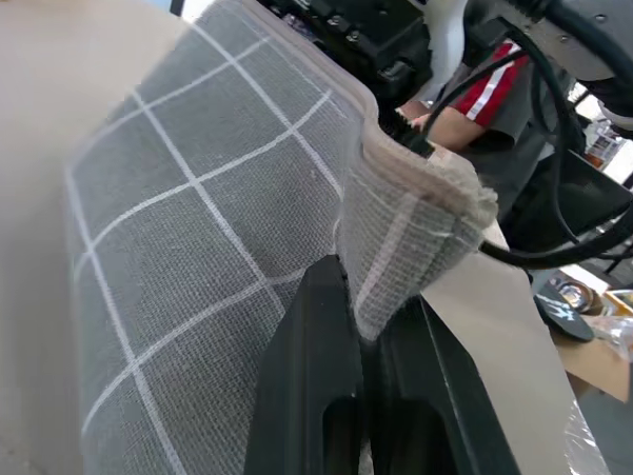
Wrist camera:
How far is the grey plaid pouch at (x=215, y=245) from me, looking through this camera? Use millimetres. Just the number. 111
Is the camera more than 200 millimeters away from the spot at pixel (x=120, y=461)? no
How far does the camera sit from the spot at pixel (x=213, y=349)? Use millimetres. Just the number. 93
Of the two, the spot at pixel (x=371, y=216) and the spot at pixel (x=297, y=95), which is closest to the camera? spot at pixel (x=371, y=216)
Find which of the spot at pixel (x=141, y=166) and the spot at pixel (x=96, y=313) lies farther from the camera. spot at pixel (x=141, y=166)
